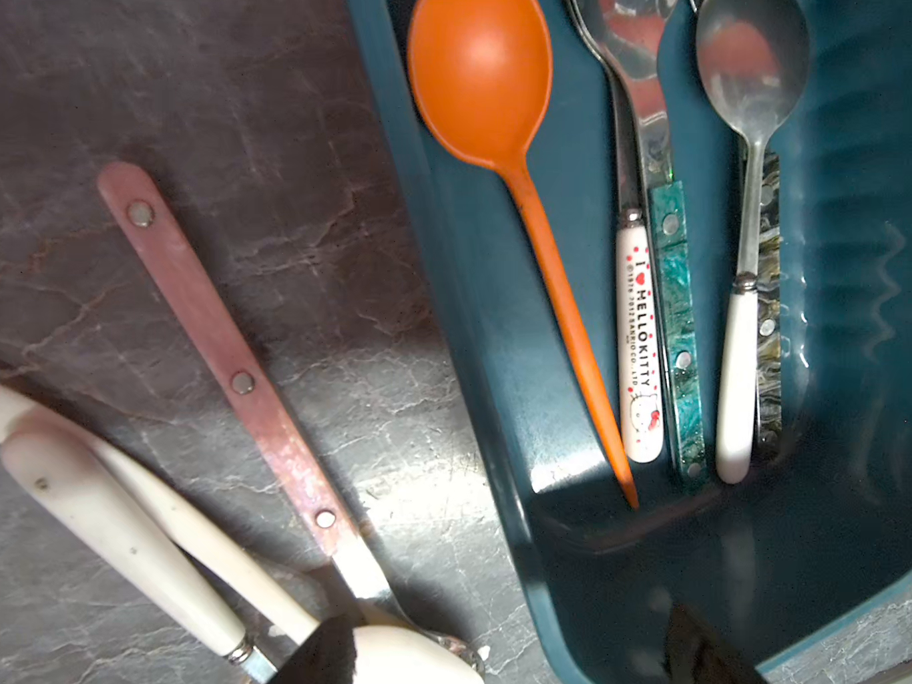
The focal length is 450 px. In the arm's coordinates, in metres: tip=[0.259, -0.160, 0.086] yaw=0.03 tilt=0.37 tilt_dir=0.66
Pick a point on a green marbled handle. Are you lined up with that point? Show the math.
Green marbled handle: at (685, 424)
Going straight down, the gripper lands at: (452, 476)
Error right in the image ≈ 0.089 m
Error up in the image ≈ 0.013 m
Image right, in the arm's axes = (cos(yaw), sin(yaw)) = (cos(0.03), sin(0.03)) = (1.000, 0.030)
Image up, in the arm's axes = (-sin(yaw), cos(yaw)) = (-0.030, 1.000)
Move = error right · image right + error up · image up = 0.089 · (1.000, 0.030) + 0.013 · (-0.030, 1.000) = (0.089, 0.016) m
New position = tip + move = (0.259, -0.160) + (0.089, 0.016) = (0.348, -0.144) m
Length of the move = √(0.089² + 0.016²) = 0.090 m
Lined up (within 0.02 m)? 0.090 ≥ 0.02, so no
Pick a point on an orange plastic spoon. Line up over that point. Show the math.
Orange plastic spoon: at (480, 54)
Going straight down, the gripper lands at: (452, 476)
Error right in the image ≈ 0.009 m
Error up in the image ≈ 0.121 m
Image right, in the arm's axes = (cos(yaw), sin(yaw)) = (cos(0.03), sin(0.03)) = (1.000, 0.030)
Image up, in the arm's axes = (-sin(yaw), cos(yaw)) = (-0.030, 1.000)
Move = error right · image right + error up · image up = 0.009 · (1.000, 0.030) + 0.121 · (-0.030, 1.000) = (0.005, 0.121) m
New position = tip + move = (0.259, -0.160) + (0.005, 0.121) = (0.264, -0.039) m
Length of the move = √(0.005² + 0.121²) = 0.121 m
Already lined up (within 0.02 m)? 0.121 ≥ 0.02, so no
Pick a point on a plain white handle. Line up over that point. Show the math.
Plain white handle: at (738, 385)
Going straight down, the gripper lands at: (452, 476)
Error right in the image ≈ 0.109 m
Error up in the image ≈ 0.027 m
Image right, in the arm's axes = (cos(yaw), sin(yaw)) = (cos(0.03), sin(0.03)) = (1.000, 0.030)
Image up, in the arm's axes = (-sin(yaw), cos(yaw)) = (-0.030, 1.000)
Move = error right · image right + error up · image up = 0.109 · (1.000, 0.030) + 0.027 · (-0.030, 1.000) = (0.108, 0.030) m
New position = tip + move = (0.259, -0.160) + (0.108, 0.030) = (0.367, -0.130) m
Length of the move = √(0.108² + 0.030²) = 0.112 m
Already lined up (within 0.02 m)? 0.112 ≥ 0.02, so no
